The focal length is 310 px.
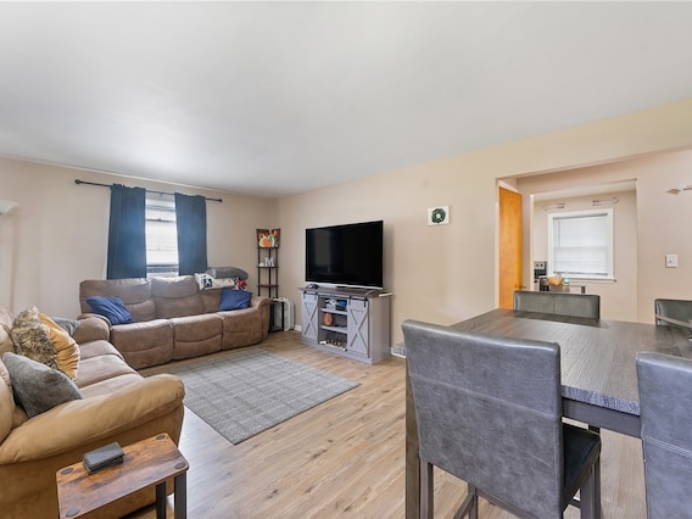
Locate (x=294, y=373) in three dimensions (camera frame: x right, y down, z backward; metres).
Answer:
(-0.57, 1.25, -3.35)

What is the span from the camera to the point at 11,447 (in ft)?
3.69

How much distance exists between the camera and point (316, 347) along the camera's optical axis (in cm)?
436

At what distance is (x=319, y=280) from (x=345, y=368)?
1475mm

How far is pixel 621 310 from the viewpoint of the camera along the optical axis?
15.4ft

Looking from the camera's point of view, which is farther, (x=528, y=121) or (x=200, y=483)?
(x=528, y=121)

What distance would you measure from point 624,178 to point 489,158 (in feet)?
4.67

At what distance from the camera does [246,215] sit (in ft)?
18.0

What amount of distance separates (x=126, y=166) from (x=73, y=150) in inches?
23.3

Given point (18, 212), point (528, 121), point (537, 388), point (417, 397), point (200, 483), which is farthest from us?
point (18, 212)

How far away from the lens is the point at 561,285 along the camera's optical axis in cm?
451

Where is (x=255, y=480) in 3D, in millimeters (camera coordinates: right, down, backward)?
(-526, 1275, -1757)

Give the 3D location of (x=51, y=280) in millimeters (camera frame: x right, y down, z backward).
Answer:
(-3551, 260, -3605)

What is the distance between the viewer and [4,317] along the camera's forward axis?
7.18ft

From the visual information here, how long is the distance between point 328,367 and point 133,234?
125 inches

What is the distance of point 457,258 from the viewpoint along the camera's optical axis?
11.3ft

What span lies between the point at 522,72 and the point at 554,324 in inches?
58.9

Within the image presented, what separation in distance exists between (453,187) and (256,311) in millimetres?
3132

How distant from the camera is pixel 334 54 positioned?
1.67m

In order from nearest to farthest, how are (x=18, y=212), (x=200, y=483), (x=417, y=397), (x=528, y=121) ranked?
(x=417, y=397)
(x=200, y=483)
(x=528, y=121)
(x=18, y=212)

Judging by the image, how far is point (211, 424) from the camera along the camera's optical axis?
7.69 ft

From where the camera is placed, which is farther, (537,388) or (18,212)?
(18,212)

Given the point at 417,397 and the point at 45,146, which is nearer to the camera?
the point at 417,397
